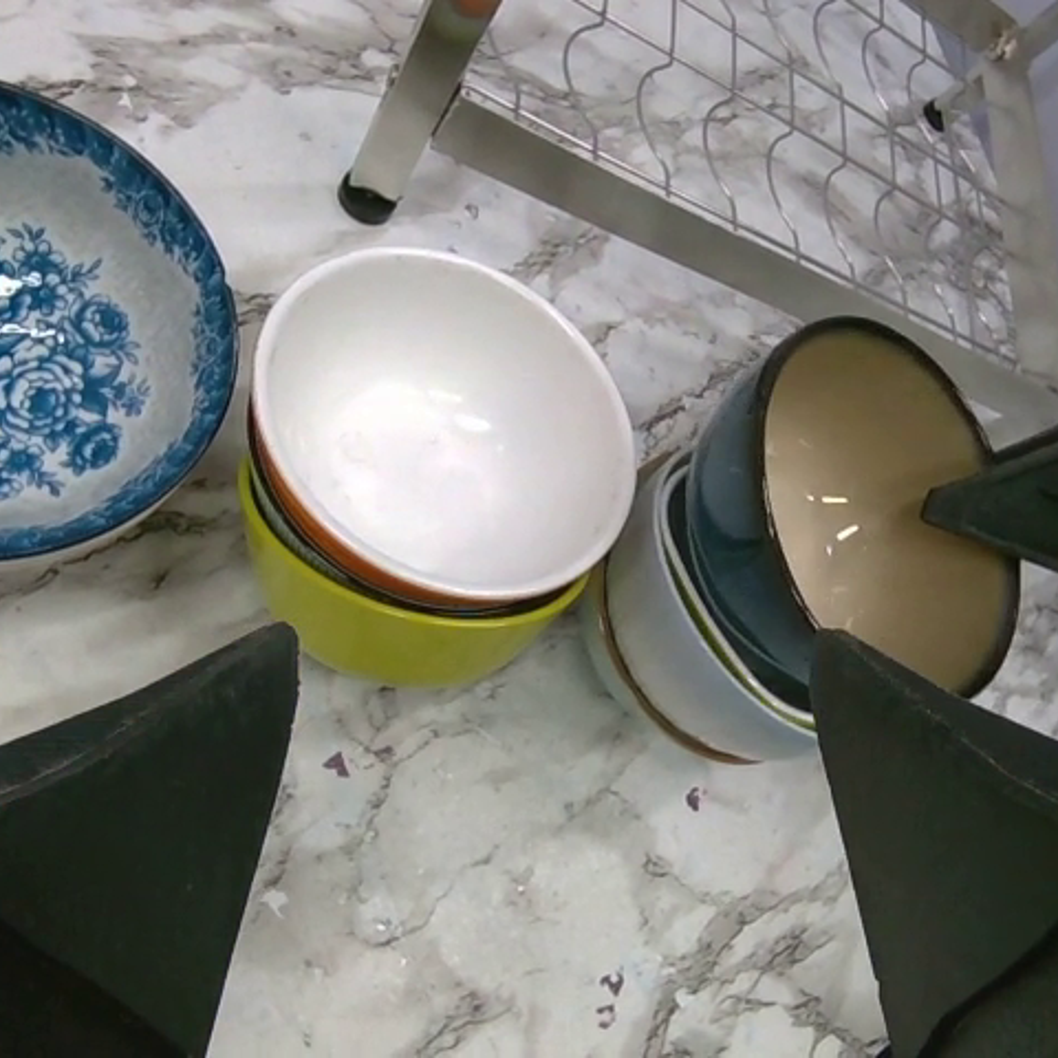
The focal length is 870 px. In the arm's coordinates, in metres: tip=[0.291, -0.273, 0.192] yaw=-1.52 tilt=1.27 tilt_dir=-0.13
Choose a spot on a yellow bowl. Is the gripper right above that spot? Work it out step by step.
Yellow bowl: pixel (351, 633)
Spot straight below the gripper: (305, 747)
Offset right in the picture ≈ -0.006 m, after correcting for the viewing angle (in raw pixels, the point is right of the landing spot)
Offset up in the picture ≈ 0.024 m
Picture right, in the arm's axes = (cos(yaw), sin(yaw)) = (cos(-1.52), sin(-1.52)) = (0.051, -0.999)
Picture up, in the arm's axes = (-sin(yaw), cos(yaw)) = (0.999, 0.051)
Move = offset right · picture right + offset up · picture up = -0.006 · (0.051, -0.999) + 0.024 · (0.999, 0.051) = (0.024, 0.007) m
Target = tip + move = (0.291, -0.273) + (0.024, 0.007) = (0.315, -0.266) m
Length of the move = √(0.024² + 0.007²) = 0.025 m
Lined up (within 0.02 m)? 0.025 ≥ 0.02, so no
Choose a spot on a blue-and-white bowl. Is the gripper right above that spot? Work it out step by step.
Blue-and-white bowl: pixel (58, 314)
Spot straight below the gripper: (305, 747)
Offset right in the picture ≈ -0.094 m
Offset up in the picture ≈ 0.114 m
Picture right, in the arm's axes = (cos(yaw), sin(yaw)) = (cos(-1.52), sin(-1.52)) = (0.051, -0.999)
Picture up, in the arm's axes = (-sin(yaw), cos(yaw)) = (0.999, 0.051)
Move = offset right · picture right + offset up · picture up = -0.094 · (0.051, -0.999) + 0.114 · (0.999, 0.051) = (0.109, 0.100) m
Target = tip + move = (0.291, -0.273) + (0.109, 0.100) = (0.400, -0.173) m
Length of the move = √(0.109² + 0.100²) = 0.148 m
Lined up (within 0.02 m)? 0.148 ≥ 0.02, so no
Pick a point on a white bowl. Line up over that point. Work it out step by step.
White bowl: pixel (444, 424)
Spot straight below the gripper: (305, 747)
Offset right in the picture ≈ 0.022 m
Offset up in the picture ≈ 0.104 m
Picture right, in the arm's axes = (cos(yaw), sin(yaw)) = (cos(-1.52), sin(-1.52)) = (0.051, -0.999)
Picture up, in the arm's axes = (-sin(yaw), cos(yaw)) = (0.999, 0.051)
Move = offset right · picture right + offset up · picture up = 0.022 · (0.051, -0.999) + 0.104 · (0.999, 0.051) = (0.105, -0.017) m
Target = tip + move = (0.291, -0.273) + (0.105, -0.017) = (0.396, -0.290) m
Length of the move = √(0.105² + (-0.017)²) = 0.106 m
Lined up already (within 0.02 m)? 0.106 ≥ 0.02, so no
